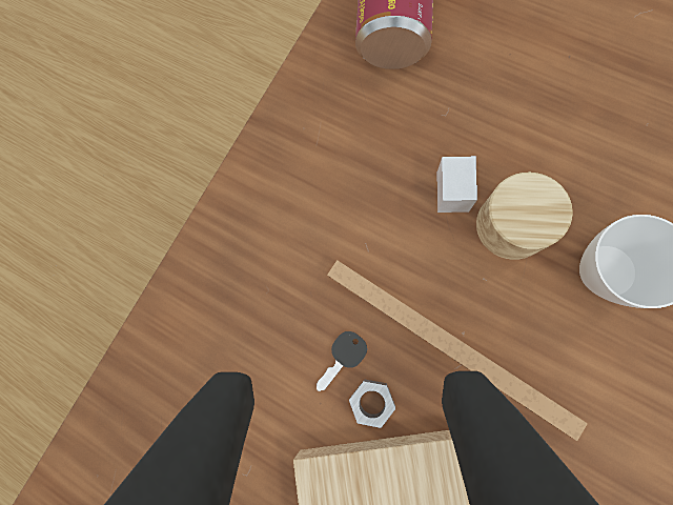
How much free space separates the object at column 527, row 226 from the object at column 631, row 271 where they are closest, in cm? 1.6 centimeters
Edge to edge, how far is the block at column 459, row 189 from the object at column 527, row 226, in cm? 0.6 centimeters
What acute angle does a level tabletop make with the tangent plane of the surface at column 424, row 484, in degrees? 0 deg
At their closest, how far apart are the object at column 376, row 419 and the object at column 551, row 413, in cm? 3.7 centimeters
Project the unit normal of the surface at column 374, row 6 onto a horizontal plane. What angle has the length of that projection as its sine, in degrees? 29 deg
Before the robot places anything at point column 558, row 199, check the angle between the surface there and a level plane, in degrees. 0 deg
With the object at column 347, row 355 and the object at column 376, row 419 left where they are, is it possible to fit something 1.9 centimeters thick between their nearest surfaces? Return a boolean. false
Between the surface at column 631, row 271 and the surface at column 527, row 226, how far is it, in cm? 8.6 centimeters
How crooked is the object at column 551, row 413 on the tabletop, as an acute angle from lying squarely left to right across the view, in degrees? 34 deg
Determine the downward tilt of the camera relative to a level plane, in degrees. 78 deg
